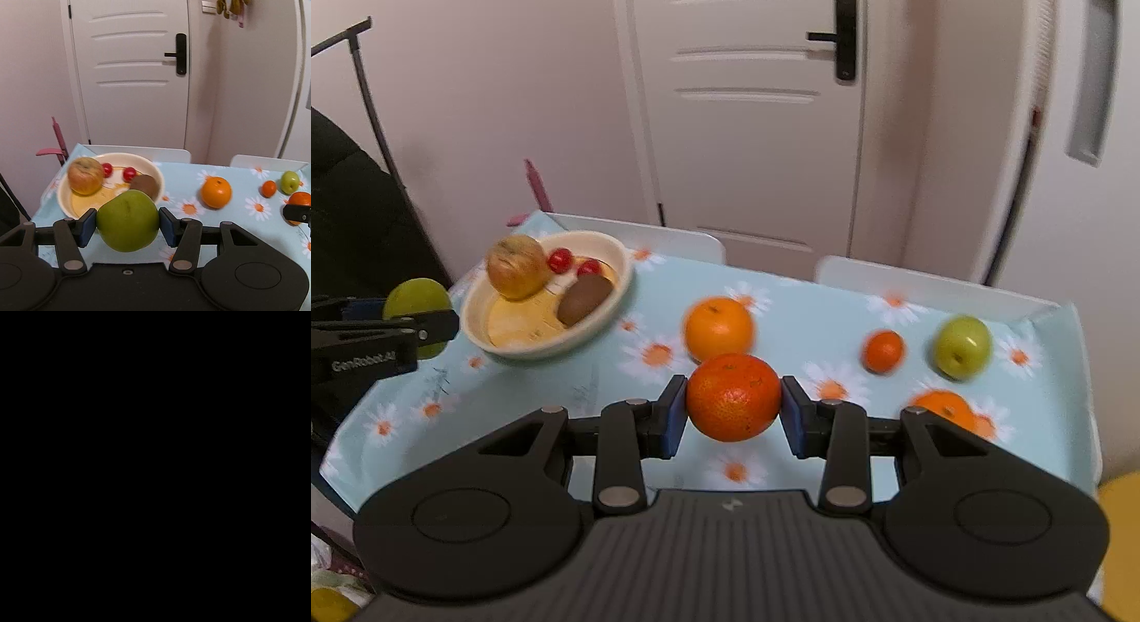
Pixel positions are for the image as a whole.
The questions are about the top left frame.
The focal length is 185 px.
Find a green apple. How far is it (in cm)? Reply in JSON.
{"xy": [127, 221], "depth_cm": 12.2}
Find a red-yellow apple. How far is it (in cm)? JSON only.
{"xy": [85, 179], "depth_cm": 32.1}
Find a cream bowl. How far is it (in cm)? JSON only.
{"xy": [155, 169], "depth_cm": 36.7}
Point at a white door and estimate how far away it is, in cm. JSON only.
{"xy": [131, 73], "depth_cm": 110.8}
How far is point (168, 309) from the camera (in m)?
0.041
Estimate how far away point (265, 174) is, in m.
0.371
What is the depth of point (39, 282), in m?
0.047
